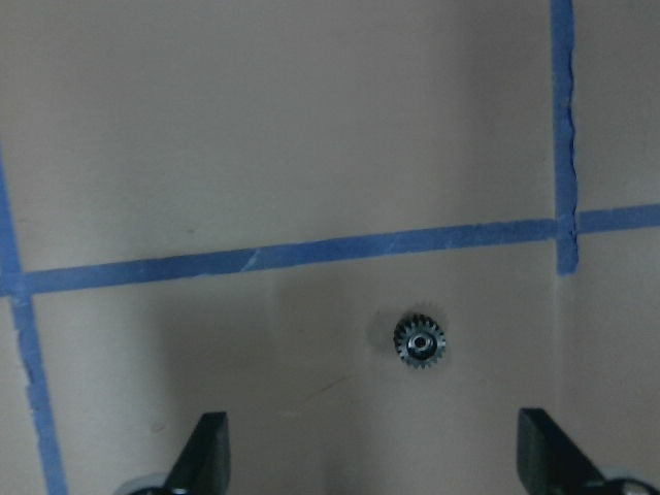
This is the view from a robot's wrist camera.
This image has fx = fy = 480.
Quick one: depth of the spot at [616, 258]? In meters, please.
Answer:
Roughly 0.213 m.
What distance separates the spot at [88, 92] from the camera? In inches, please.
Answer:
Roughly 7.8 in.
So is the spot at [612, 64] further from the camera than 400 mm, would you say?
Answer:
No.
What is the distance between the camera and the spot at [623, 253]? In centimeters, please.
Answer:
Roughly 21.3 cm.
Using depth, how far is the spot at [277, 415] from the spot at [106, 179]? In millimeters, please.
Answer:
Roughly 128 mm.
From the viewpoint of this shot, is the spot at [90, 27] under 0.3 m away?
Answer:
Yes.
